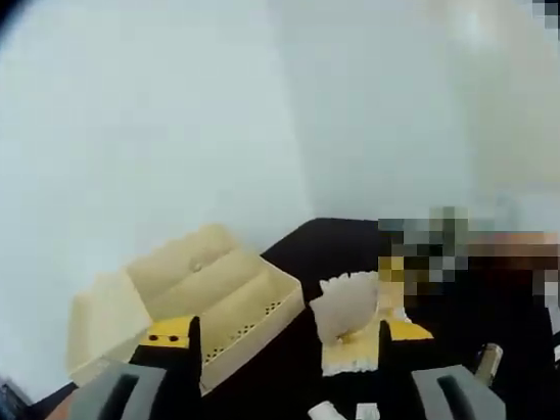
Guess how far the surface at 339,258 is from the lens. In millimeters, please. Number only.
470

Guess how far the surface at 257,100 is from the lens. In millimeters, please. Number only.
543

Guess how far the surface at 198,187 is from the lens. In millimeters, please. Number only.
440

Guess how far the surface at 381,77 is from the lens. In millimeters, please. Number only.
436

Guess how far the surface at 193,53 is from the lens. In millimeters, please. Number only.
387

